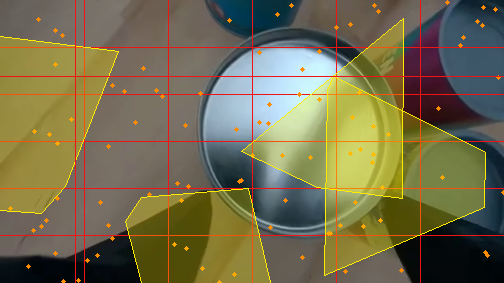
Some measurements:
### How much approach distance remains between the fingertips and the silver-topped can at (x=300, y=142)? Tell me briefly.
The silver-topped can at (x=300, y=142): 0.3 inches.

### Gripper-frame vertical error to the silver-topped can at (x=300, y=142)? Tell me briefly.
Approximately 0.9 inches up.

